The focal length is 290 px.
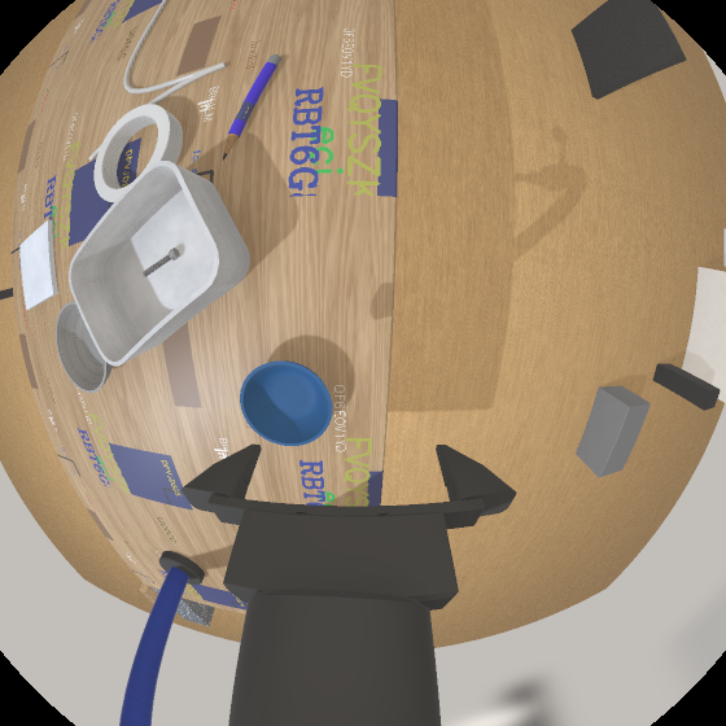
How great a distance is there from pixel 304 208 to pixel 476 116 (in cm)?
108.4

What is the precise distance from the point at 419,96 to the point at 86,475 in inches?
55.66

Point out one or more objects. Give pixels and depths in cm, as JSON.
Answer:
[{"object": "tile", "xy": [51, 279], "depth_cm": 19.1}, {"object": "bowl", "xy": [285, 403], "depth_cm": 25.4}, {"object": "bolt", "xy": [161, 262], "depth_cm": 20.1}, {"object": "bin", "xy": [141, 245], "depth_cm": 20.0}, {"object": "marker", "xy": [250, 101], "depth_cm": 15.8}]

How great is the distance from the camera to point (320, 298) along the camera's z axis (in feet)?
0.750

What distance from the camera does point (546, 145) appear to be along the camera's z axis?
0.770 meters

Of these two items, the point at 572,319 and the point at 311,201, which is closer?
the point at 311,201

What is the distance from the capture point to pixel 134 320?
223 millimetres

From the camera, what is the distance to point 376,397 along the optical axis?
25.9 centimetres

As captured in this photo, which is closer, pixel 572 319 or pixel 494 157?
pixel 494 157

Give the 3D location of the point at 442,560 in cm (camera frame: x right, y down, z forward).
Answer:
(2.9, 7.2, 8.5)

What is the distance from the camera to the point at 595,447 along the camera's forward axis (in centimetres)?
111.0

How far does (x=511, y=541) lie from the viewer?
1.505 metres

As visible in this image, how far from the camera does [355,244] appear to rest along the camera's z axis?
8.47 inches

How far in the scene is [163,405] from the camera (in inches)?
10.11

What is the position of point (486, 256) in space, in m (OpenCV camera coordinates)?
(0.451, -0.390, 0.934)

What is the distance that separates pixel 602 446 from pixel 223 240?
1.663 meters

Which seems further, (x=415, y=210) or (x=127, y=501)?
(x=415, y=210)

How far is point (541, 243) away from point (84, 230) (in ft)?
4.213
